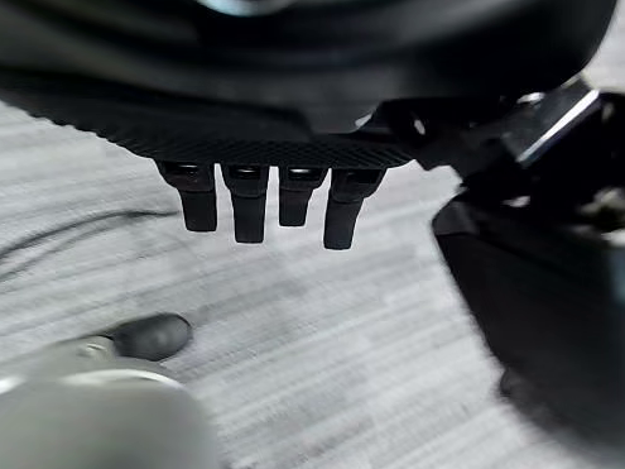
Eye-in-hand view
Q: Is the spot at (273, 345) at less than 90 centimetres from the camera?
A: yes
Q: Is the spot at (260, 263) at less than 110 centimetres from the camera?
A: yes
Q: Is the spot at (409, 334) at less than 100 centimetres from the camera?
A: yes
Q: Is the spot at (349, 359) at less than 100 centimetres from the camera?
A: yes
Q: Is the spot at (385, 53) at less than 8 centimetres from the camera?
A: yes
